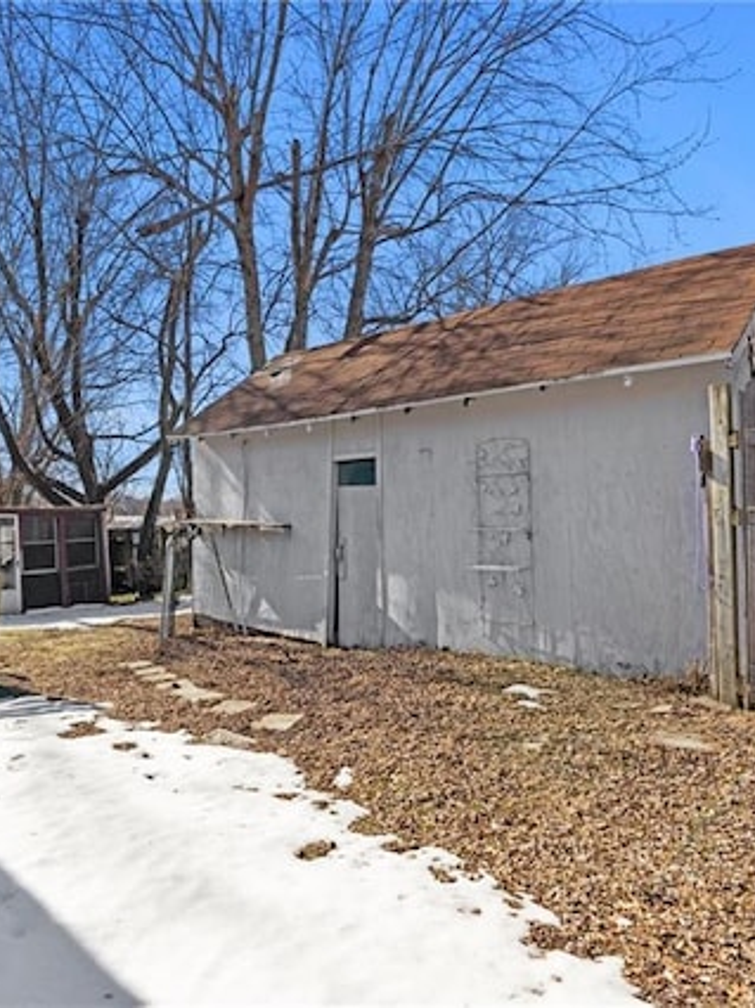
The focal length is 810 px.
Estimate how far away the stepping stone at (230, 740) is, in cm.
544.1
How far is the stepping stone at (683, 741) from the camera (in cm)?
484.8
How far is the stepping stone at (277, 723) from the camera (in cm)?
586.7
